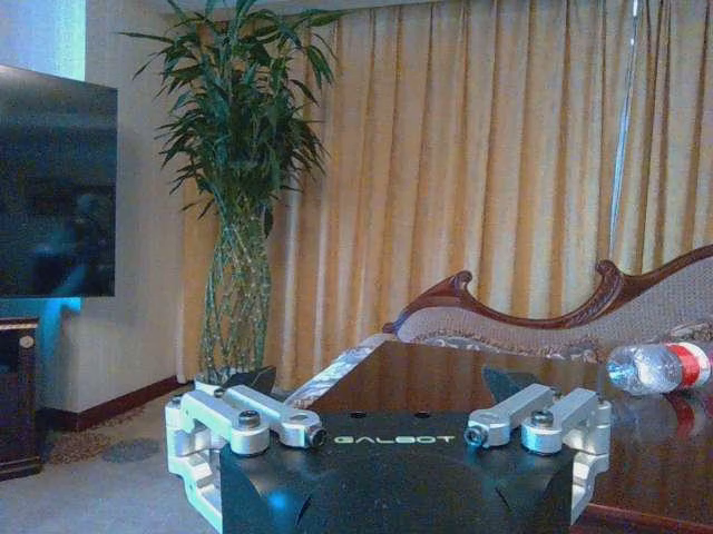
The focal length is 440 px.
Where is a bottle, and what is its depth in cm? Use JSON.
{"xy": [657, 367], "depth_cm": 53.6}
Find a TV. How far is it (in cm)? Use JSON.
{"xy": [55, 183], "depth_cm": 184.4}
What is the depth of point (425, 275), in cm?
248.0
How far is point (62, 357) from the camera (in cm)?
217.3
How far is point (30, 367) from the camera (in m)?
1.744
